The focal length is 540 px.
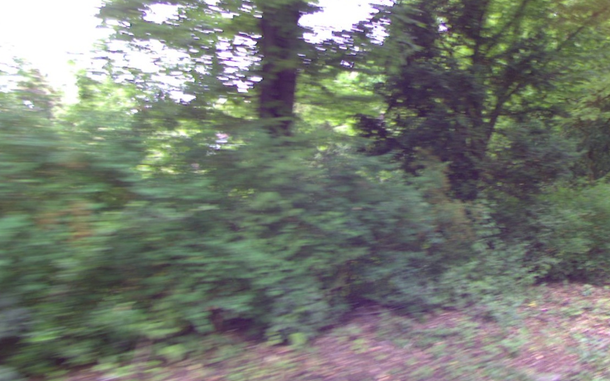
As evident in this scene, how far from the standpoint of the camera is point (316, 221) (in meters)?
4.87

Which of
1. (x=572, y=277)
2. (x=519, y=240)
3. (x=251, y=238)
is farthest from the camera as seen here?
(x=572, y=277)

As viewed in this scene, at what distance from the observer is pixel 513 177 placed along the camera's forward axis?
7.73 meters

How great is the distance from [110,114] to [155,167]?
1.34 m

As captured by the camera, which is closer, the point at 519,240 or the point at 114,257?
the point at 114,257

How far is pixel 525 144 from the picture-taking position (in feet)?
24.6

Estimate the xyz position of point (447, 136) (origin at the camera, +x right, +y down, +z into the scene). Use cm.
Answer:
(212, -77, 803)

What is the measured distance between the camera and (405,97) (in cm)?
834

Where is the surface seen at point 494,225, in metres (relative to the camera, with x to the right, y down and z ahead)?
(2.69, 0.47, 7.64)

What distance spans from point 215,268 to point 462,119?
230 inches

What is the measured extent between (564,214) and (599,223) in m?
0.70

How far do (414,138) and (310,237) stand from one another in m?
4.04

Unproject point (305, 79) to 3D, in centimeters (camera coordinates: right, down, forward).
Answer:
(1, -144, 741)

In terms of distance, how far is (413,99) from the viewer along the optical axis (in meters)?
8.12

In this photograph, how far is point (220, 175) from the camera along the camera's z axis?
497cm

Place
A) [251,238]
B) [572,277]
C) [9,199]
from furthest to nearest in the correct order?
[572,277], [251,238], [9,199]

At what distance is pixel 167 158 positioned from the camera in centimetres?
476

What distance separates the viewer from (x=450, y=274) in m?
6.15

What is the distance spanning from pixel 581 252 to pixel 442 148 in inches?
107

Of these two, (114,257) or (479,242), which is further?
(479,242)

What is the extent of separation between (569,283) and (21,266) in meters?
7.38

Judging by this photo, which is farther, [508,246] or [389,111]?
[389,111]

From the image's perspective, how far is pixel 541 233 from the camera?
748 cm
